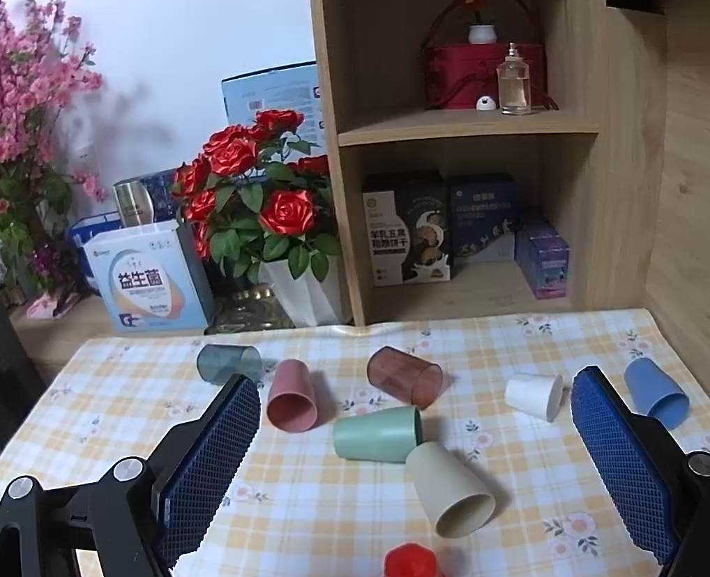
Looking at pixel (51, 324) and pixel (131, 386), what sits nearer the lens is pixel (131, 386).
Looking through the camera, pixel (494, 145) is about 0.92 metres away.
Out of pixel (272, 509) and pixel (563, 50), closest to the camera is pixel (272, 509).
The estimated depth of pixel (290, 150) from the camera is 0.76 metres.
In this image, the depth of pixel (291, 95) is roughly 0.86 metres.
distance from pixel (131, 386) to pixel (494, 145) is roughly 0.93 metres
